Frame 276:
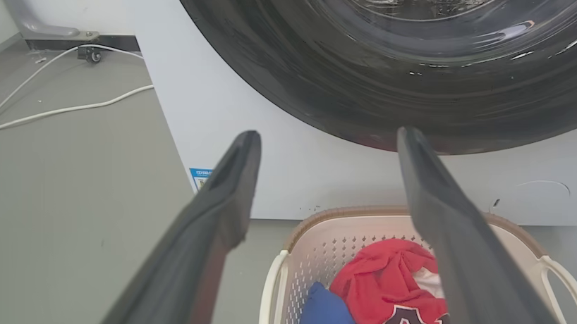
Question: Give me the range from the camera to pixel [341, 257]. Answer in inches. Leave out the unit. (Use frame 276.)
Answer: 18.7

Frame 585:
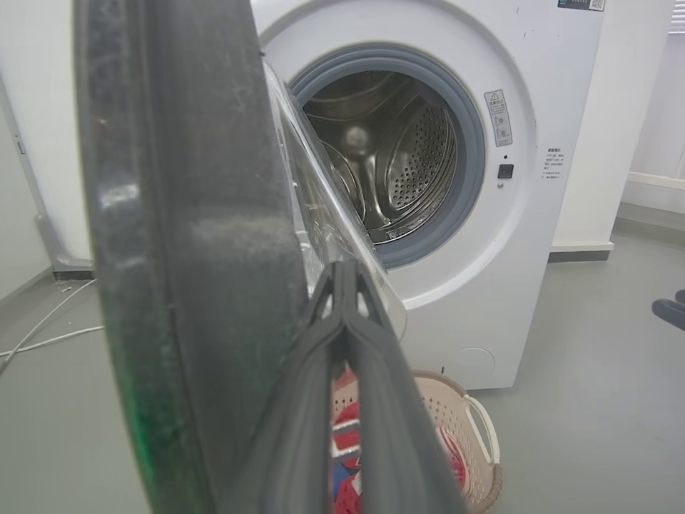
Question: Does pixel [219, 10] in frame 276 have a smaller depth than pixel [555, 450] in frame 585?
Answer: Yes.

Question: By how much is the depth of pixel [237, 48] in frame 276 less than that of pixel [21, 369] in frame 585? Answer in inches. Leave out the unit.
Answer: 21.5

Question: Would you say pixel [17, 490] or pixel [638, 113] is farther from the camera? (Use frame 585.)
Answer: pixel [638, 113]

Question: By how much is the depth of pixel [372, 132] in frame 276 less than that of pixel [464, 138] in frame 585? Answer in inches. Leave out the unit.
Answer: 6.1

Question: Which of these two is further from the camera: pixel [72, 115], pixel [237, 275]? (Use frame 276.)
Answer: pixel [72, 115]

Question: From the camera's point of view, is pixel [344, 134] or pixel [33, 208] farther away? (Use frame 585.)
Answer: pixel [33, 208]

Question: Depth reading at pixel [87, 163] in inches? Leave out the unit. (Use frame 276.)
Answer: 29.7

